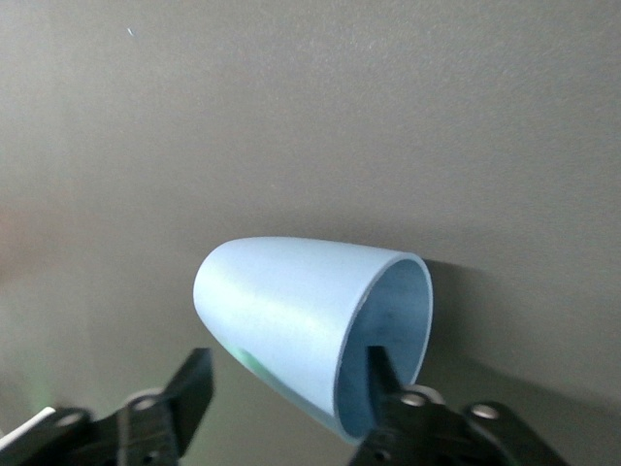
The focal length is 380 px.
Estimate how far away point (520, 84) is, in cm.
14.2
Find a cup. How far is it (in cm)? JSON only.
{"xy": [296, 306], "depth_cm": 13.6}
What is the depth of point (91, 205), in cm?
36.9
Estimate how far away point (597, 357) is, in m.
0.142
